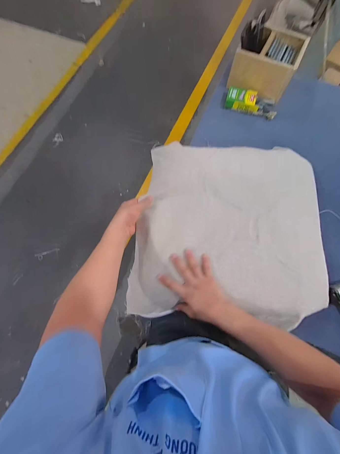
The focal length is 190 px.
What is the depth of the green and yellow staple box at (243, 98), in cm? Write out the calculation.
Edges: (225, 100), (258, 106)
Actual size ≈ 13.3 cm
Apparent size = √((258 − 225)² + (106 − 100)²) = 34 px
Distance from the camera = focal length × actual size ÷ apparent size = 190 × 13.3 ÷ 34 = 74.3 cm
